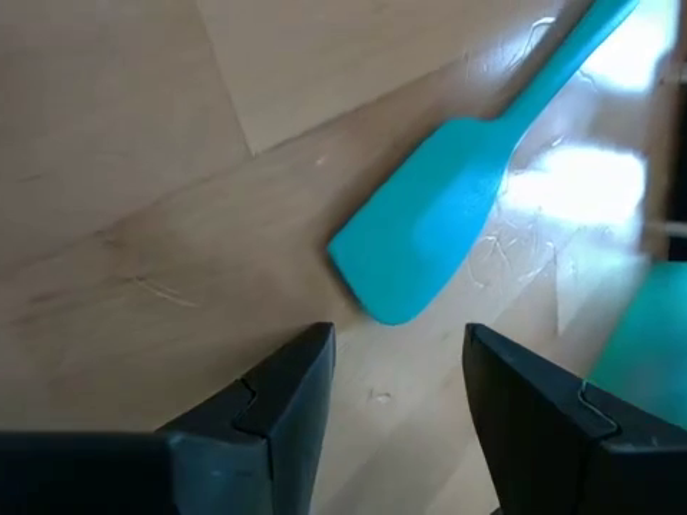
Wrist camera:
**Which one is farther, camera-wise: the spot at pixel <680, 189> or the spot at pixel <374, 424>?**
The spot at pixel <680, 189>.

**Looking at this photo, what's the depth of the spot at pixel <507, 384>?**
80 mm.

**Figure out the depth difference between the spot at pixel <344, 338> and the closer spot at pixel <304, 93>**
24 mm.

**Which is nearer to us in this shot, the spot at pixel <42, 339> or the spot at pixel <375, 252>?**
The spot at pixel <42, 339>.

